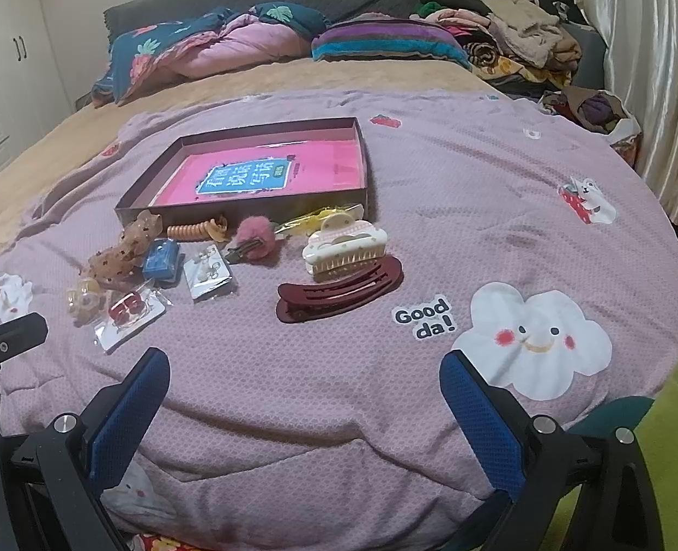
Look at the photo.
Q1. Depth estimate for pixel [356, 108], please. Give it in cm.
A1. 61.0 centimeters

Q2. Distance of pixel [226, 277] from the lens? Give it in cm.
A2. 27.5 centimeters

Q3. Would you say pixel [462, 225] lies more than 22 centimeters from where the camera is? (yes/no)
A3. yes

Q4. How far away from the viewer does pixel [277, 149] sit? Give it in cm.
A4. 49.1 centimeters

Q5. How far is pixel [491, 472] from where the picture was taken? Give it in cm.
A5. 7.4 centimeters

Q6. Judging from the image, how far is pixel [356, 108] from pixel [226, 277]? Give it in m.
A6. 0.493 meters

